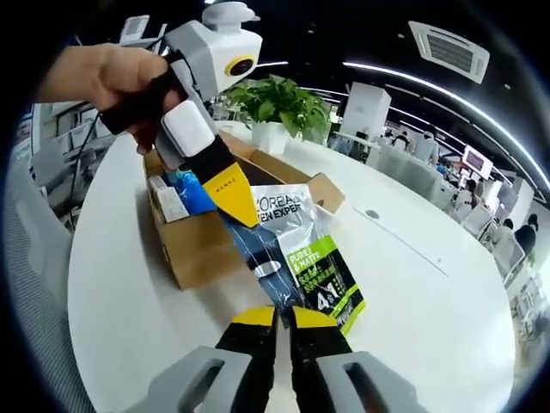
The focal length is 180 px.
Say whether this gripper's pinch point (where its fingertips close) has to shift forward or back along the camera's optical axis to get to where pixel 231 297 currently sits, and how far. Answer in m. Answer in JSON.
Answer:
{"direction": "forward", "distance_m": 0.050}

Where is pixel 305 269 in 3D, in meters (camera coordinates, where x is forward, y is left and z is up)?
(0.142, -0.018, -0.039)

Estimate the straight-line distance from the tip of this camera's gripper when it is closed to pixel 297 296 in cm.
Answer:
0.2

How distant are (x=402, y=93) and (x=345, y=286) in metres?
5.883

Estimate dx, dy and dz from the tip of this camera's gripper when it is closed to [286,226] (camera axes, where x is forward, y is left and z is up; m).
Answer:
(0.021, 0.009, 0.051)

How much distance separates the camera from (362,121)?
166.72 inches

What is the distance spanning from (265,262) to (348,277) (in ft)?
0.299

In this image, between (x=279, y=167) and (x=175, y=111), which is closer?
(x=175, y=111)

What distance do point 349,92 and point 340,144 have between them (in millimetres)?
2344

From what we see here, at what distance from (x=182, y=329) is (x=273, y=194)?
0.514 feet

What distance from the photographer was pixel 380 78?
3.162m

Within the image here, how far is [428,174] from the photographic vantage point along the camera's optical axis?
73.0 cm

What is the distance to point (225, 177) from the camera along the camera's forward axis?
0.104 meters

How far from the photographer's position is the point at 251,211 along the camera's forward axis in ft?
0.399

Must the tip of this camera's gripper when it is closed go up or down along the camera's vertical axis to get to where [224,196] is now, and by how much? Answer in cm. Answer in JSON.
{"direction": "up", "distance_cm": 7.1}

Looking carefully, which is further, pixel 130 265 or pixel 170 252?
pixel 130 265

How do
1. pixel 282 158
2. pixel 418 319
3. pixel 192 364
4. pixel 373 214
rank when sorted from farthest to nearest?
1. pixel 282 158
2. pixel 373 214
3. pixel 418 319
4. pixel 192 364

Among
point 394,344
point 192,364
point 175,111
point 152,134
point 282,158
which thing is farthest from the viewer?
point 282,158

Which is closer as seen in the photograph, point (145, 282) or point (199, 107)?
point (199, 107)

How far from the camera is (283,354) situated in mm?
136

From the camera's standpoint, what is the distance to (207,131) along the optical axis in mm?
87

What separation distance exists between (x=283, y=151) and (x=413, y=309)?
2.216ft

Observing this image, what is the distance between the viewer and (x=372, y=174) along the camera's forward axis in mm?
768

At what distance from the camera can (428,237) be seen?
385mm

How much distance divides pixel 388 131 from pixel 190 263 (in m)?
6.201

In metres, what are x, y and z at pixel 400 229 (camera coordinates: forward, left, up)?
(0.383, -0.291, -0.021)

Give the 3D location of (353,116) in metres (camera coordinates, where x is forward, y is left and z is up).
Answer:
(4.332, -2.020, 3.016)
